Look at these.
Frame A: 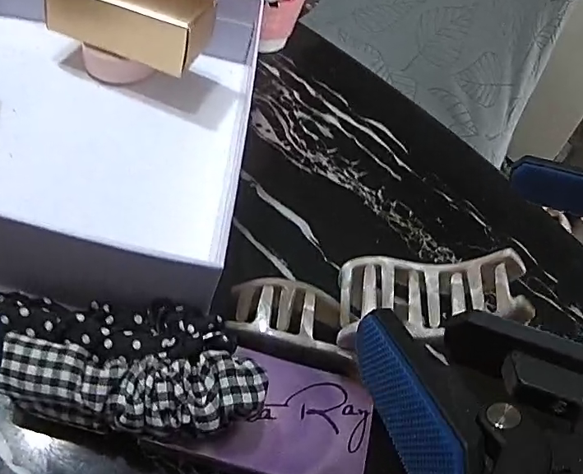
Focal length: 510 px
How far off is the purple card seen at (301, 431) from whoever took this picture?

The purple card seen at (301, 431) sits about 0.191 m away.

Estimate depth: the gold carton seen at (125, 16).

Looks like 0.258 m.

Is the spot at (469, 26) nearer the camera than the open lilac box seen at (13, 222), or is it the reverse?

The open lilac box seen at (13, 222) is closest.

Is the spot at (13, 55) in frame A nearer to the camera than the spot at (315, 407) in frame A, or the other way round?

That would be the spot at (315, 407) in frame A.

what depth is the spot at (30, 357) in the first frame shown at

It's 0.152 m away.

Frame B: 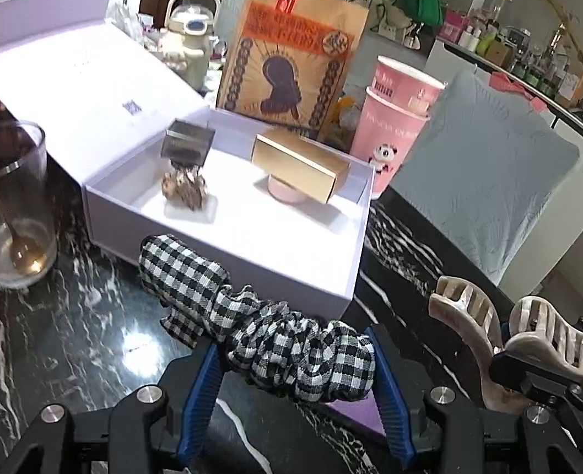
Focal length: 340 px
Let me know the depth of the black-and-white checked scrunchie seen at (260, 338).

The camera is 0.097 m from the black-and-white checked scrunchie seen at (260, 338).

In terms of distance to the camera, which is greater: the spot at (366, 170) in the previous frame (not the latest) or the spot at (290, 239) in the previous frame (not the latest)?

My answer is the spot at (366, 170) in the previous frame (not the latest).

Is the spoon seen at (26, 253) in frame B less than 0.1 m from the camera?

No.

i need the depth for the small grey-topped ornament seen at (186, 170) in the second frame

Estimated at 0.312 m.

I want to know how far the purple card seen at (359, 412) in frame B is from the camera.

Somewhere near 0.204 m.

